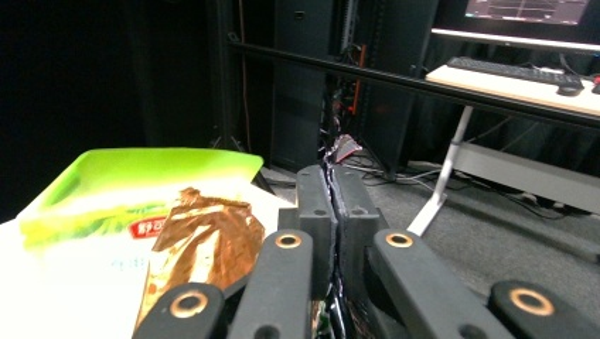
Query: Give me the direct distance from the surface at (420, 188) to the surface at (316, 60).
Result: Approximately 1.10 meters.
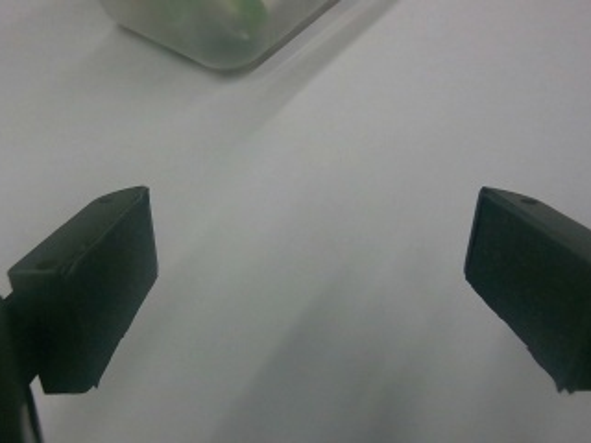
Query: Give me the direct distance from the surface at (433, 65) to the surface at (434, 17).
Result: Approximately 0.04 meters.
